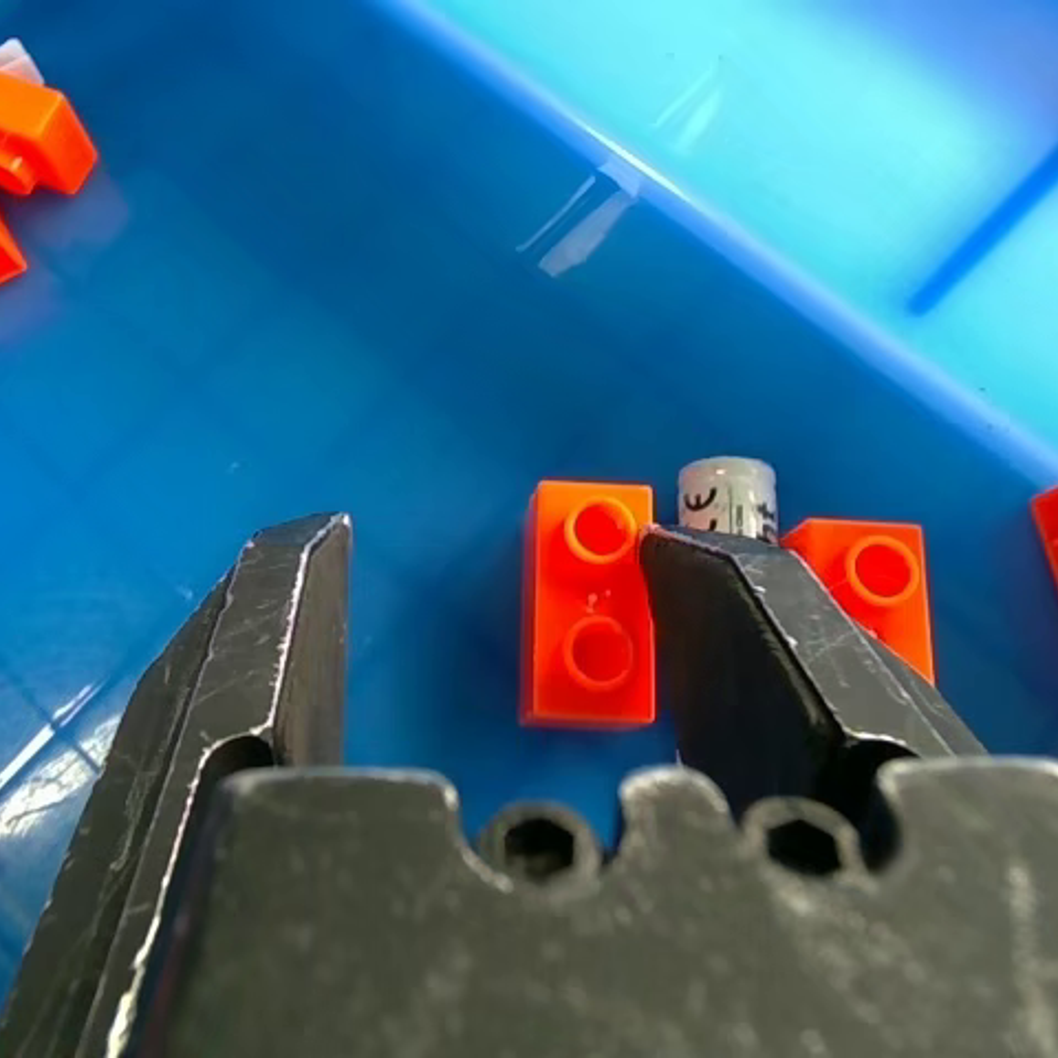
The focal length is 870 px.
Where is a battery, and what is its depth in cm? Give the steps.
Location: (726, 492)
Edge pixels: (678, 490), (777, 502)
Span in pixels = sqrt((777 - 678)^2 + (502 - 490)^2) = 100 px
Actual span ≈ 1.4 cm
Distance from the camera = focal length * actual span / span in pixels = 870 * 1.4 / 100 = 12.2 cm
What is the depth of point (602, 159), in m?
0.153
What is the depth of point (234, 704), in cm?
6.5
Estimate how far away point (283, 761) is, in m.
0.064
